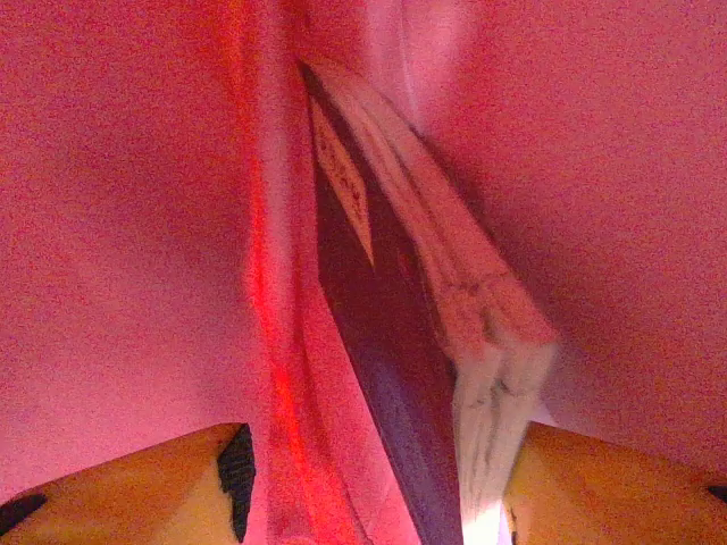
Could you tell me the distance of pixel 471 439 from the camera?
0.242ft

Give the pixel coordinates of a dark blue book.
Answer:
(386, 342)

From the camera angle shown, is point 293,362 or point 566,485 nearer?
point 566,485

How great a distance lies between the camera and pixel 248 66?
0.347 ft

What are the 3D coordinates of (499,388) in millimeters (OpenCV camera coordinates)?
(21, 18, 69)

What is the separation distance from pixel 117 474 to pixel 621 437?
10.1 centimetres

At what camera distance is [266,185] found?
11.5 cm

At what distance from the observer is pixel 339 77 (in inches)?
4.07

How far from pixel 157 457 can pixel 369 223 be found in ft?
0.190

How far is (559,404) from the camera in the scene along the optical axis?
107mm

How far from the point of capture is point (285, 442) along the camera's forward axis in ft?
0.439

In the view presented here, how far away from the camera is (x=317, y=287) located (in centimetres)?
12.4

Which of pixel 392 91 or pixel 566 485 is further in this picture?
pixel 392 91

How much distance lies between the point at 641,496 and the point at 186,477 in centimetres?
6.6

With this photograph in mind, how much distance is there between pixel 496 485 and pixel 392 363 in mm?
30

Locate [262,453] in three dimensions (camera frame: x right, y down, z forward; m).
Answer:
(-0.031, 0.055, 0.134)

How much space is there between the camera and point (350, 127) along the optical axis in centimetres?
9.5

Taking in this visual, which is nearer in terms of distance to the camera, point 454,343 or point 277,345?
point 454,343
